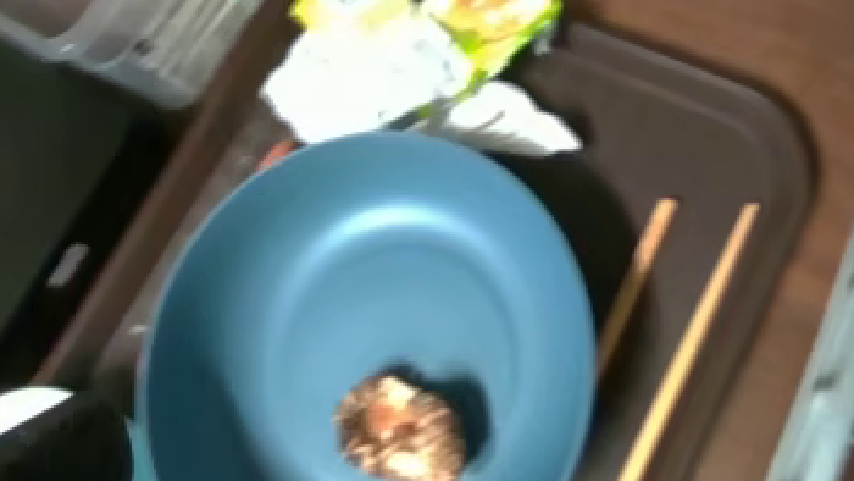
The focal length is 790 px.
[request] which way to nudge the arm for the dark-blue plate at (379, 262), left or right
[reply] left
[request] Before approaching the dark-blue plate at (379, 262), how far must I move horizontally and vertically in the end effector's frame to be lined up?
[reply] 0.079 meters left; 0.135 meters down
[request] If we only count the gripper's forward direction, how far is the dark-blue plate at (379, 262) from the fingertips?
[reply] approximately 0.260 meters
